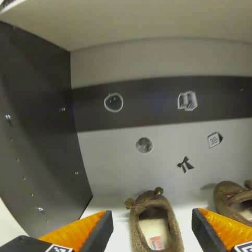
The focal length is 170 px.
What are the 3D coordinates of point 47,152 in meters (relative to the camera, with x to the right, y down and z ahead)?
(-0.140, 0.049, 0.268)

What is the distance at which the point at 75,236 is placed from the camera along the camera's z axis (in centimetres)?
9.0

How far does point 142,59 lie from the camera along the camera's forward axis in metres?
0.35

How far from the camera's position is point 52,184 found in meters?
0.26

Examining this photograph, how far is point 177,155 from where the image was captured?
14.71 inches

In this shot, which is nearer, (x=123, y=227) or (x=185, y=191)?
(x=123, y=227)

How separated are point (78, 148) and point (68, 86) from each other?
0.17 metres

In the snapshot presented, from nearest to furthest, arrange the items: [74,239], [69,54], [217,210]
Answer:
[74,239]
[217,210]
[69,54]

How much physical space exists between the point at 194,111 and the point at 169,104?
0.06m

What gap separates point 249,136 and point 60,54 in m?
0.51

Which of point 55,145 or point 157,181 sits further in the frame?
point 157,181

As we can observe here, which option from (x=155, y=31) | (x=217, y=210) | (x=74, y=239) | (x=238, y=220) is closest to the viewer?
(x=74, y=239)

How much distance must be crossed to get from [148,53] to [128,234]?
0.44 m

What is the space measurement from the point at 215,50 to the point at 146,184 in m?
0.42

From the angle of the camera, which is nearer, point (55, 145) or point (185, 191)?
point (55, 145)

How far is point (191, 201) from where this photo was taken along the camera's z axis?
0.34 meters

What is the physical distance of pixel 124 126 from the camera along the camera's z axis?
37.9cm

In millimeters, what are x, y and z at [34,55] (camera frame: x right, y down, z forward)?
(-161, -136, 231)

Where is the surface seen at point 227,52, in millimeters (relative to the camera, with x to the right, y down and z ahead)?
(242, -216, 319)

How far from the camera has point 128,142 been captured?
1.257 ft

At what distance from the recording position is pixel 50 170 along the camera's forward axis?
10.50 inches

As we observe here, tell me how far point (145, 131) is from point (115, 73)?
16.4 cm

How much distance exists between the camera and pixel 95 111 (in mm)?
381
